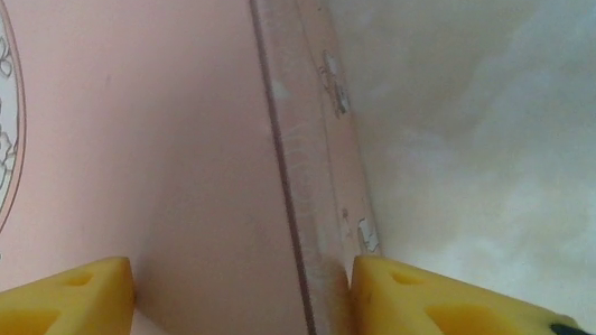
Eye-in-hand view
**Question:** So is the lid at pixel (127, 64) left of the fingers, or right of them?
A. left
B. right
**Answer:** A.

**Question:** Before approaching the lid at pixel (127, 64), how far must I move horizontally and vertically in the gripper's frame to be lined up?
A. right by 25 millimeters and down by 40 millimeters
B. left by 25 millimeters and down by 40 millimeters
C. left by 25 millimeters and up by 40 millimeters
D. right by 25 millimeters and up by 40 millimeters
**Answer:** C.

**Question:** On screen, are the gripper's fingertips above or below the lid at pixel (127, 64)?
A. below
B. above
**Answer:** A.

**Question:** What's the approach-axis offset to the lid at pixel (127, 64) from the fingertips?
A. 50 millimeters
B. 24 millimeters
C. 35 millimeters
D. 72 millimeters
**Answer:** B.

